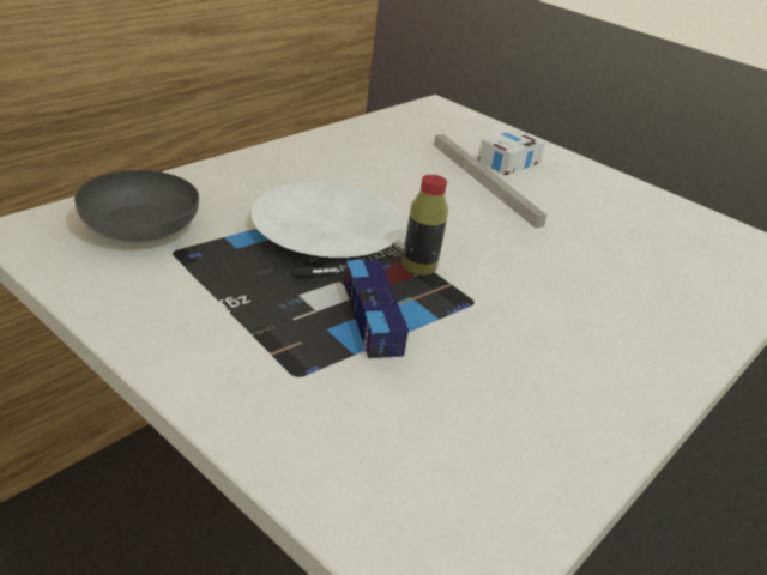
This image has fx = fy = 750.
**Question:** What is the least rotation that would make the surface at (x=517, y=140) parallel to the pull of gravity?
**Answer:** around 90°

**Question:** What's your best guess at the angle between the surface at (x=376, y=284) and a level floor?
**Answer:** around 0°

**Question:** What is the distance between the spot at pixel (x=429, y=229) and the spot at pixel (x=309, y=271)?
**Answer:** around 6 inches

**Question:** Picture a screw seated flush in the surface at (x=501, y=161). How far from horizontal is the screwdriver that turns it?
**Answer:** around 0°

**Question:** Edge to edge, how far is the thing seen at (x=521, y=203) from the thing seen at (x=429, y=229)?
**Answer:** around 7 inches

